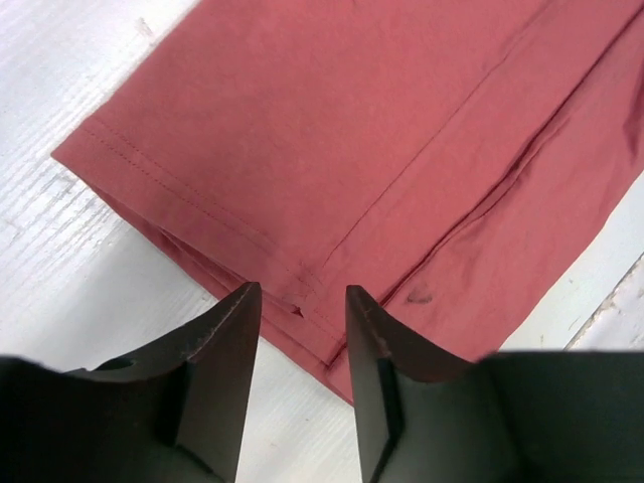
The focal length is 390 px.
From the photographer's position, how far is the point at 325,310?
0.226m

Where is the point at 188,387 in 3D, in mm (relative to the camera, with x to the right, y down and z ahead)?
(-23, 25, 71)

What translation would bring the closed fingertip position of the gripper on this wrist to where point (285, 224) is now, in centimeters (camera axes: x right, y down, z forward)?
(-1.2, -2.9, 5.8)

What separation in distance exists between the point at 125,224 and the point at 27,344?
7.2 centimetres

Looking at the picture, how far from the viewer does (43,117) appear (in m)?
0.165

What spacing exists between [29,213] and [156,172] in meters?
0.057

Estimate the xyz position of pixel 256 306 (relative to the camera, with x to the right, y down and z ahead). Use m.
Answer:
(-0.023, 0.021, 0.144)

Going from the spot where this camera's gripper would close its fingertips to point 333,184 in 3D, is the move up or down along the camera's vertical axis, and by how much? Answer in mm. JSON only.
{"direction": "up", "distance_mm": 51}

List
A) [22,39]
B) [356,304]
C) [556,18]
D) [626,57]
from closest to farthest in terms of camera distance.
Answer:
[356,304] → [22,39] → [556,18] → [626,57]

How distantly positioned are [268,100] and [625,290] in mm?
313

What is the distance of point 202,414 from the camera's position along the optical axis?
80 mm

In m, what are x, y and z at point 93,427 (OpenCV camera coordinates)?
(-0.027, 0.022, 0.048)

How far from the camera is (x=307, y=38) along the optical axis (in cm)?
19.1

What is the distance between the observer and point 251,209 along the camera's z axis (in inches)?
7.88

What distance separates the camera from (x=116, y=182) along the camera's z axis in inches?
7.02

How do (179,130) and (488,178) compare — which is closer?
(179,130)

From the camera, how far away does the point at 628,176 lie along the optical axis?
0.276 metres

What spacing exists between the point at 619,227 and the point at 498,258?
0.118 meters

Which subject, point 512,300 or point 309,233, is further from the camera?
point 512,300

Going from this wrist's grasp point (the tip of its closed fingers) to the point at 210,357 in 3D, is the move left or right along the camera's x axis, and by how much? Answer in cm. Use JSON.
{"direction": "left", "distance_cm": 1.8}

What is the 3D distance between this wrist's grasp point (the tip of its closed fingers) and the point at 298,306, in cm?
7.2

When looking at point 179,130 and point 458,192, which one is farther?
point 458,192

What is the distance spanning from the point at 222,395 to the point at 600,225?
0.295 m

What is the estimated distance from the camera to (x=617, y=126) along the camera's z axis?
0.263m

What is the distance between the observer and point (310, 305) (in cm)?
22.2

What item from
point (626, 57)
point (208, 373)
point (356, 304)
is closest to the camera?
point (208, 373)

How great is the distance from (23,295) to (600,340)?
0.390m
